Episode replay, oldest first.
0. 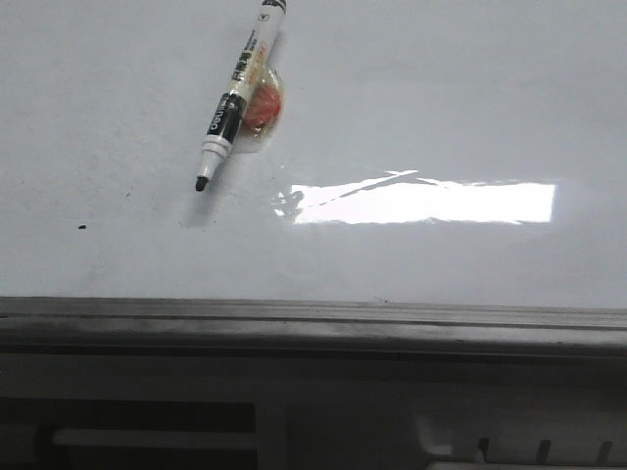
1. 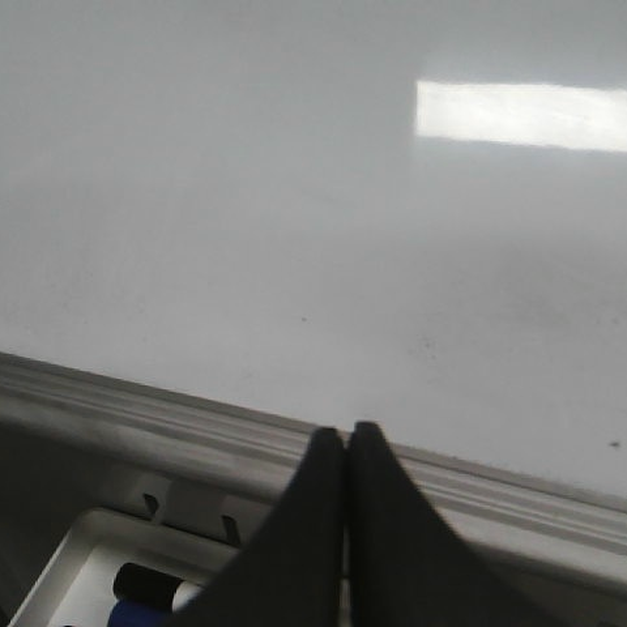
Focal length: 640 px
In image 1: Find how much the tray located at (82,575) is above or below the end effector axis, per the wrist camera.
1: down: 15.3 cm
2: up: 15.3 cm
1: down: 15.3 cm
